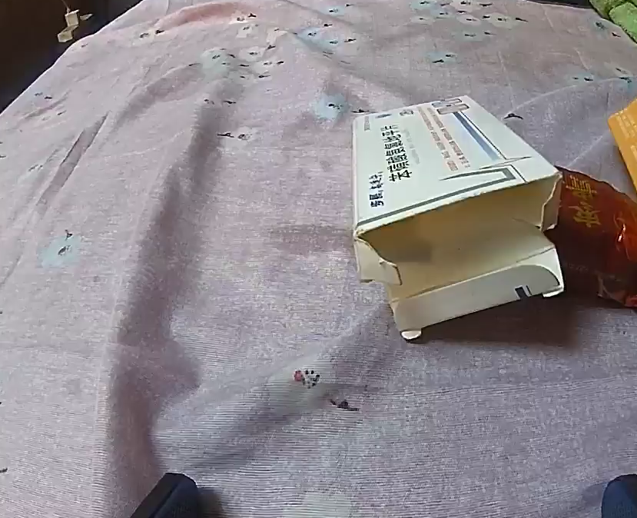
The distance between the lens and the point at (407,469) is 109 mm.
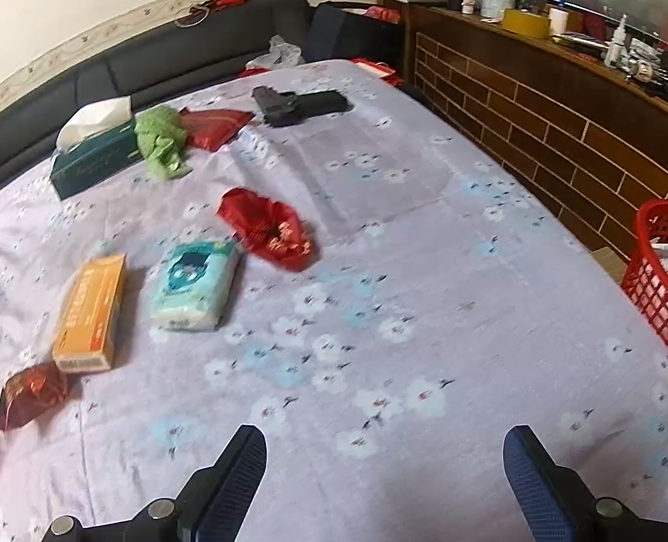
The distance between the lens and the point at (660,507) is 124 mm.
